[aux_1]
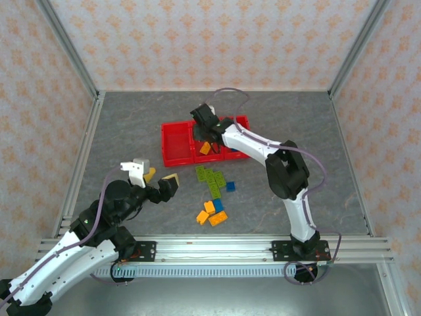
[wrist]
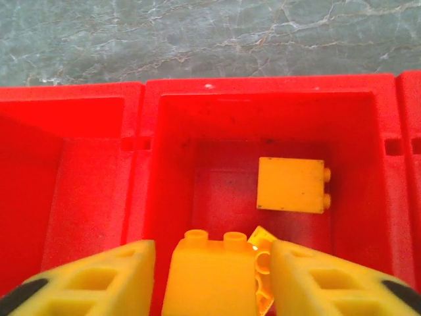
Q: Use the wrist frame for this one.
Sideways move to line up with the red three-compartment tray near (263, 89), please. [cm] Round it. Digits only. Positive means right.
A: 2
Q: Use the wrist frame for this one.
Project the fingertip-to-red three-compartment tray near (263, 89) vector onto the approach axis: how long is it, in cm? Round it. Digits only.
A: 6
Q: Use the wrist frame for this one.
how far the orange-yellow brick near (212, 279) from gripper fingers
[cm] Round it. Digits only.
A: 1
